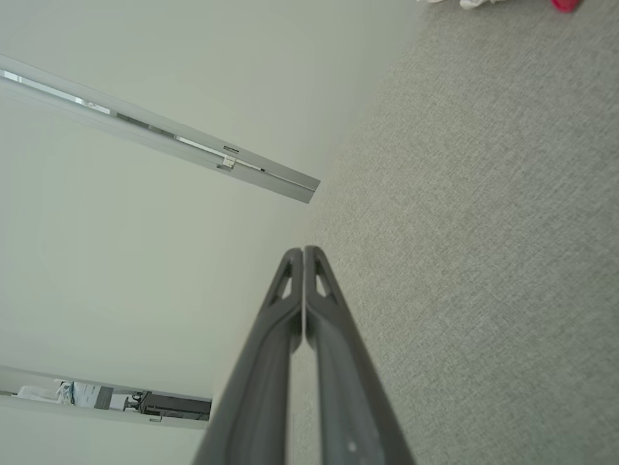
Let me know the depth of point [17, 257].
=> Depth: 83.5 centimeters.
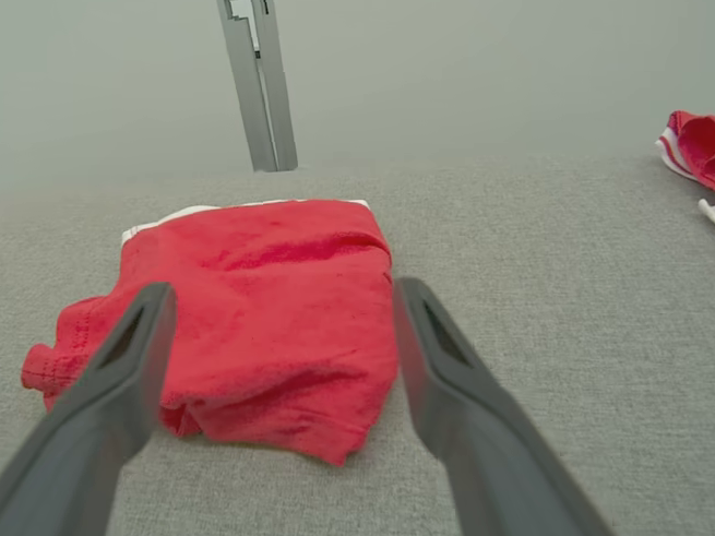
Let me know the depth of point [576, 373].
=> Depth: 25.8 centimeters.
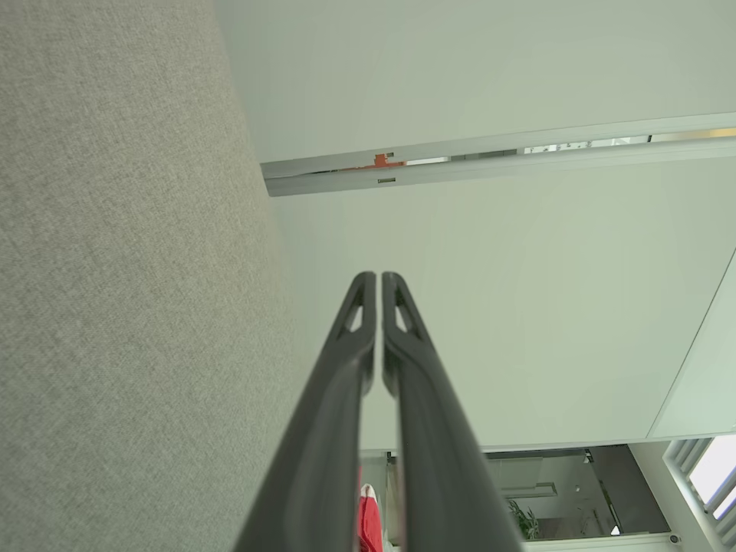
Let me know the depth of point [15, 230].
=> Depth: 14.1 centimeters.
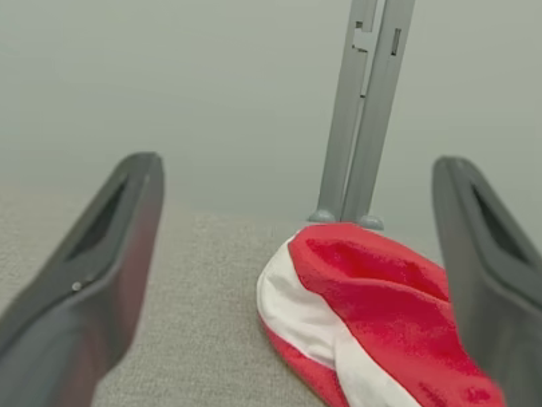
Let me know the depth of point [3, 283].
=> Depth: 42.0 centimeters.
